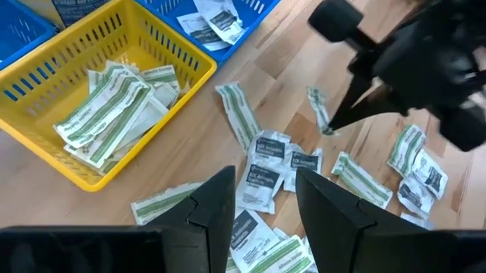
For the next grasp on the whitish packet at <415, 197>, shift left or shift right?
Going by the photo, right.
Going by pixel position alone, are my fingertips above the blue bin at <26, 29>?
No.
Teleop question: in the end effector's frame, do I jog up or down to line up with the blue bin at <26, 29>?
Go up.
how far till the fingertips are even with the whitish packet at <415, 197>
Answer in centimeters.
The whitish packet at <415, 197> is 17.7cm ahead.
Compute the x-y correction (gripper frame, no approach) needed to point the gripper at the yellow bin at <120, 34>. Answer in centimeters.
Shift 13.8cm to the left and 7.0cm up.
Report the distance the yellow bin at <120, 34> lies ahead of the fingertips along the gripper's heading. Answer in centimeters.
Looks like 17.3cm.
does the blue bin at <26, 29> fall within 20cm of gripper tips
No.
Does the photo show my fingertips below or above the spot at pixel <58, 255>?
The fingertips appear above the spot at pixel <58, 255> in the photo.
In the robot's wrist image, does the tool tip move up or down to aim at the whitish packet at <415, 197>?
Looks like down.
